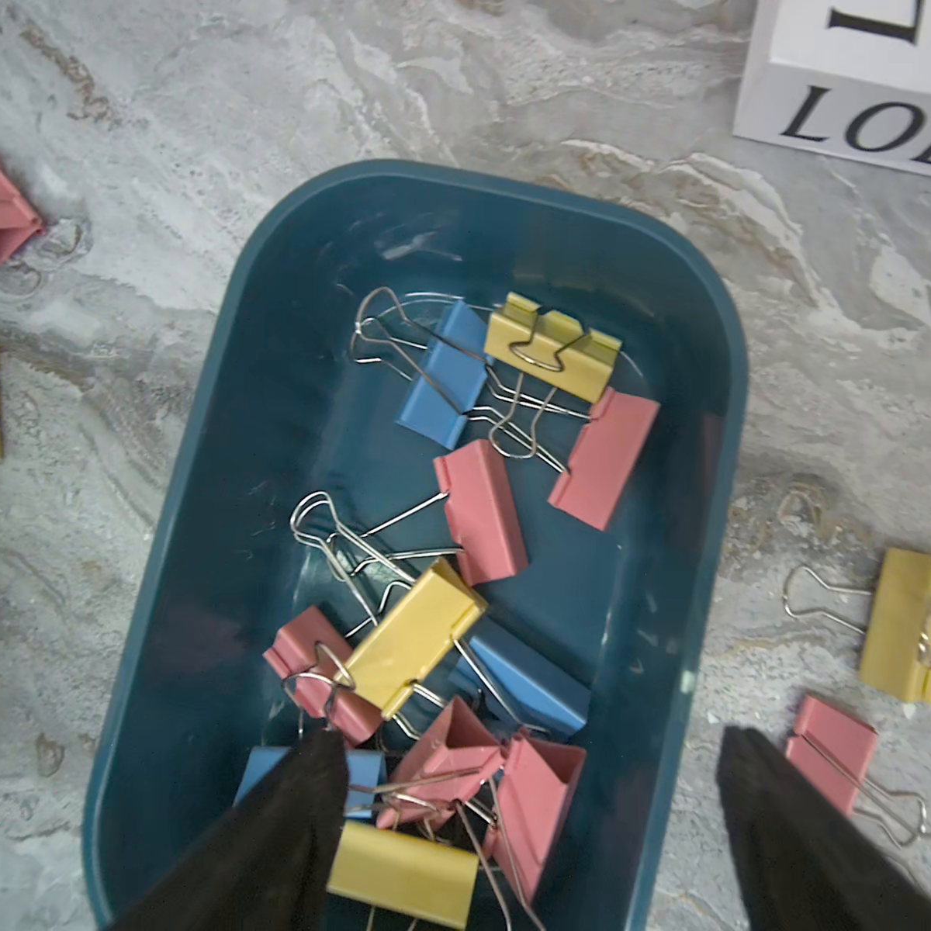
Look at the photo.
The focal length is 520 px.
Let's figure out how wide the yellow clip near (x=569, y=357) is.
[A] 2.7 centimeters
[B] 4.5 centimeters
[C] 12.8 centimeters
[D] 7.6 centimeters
[A]
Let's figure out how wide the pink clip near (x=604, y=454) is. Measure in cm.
2.5 centimeters
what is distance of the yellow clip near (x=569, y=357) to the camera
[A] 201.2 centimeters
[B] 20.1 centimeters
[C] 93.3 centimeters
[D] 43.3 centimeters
[B]
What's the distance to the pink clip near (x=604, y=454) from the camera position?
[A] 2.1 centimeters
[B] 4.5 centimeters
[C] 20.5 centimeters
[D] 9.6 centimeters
[C]
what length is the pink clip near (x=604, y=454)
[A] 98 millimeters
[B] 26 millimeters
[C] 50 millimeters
[C]
